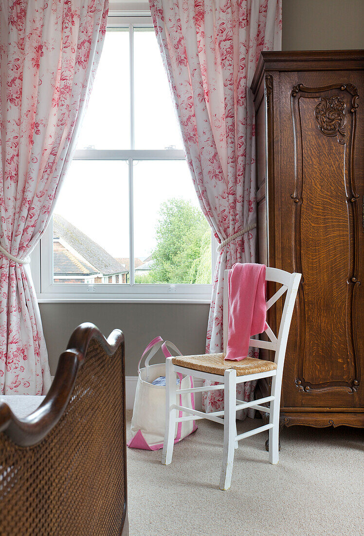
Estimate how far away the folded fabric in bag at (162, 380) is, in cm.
233.4
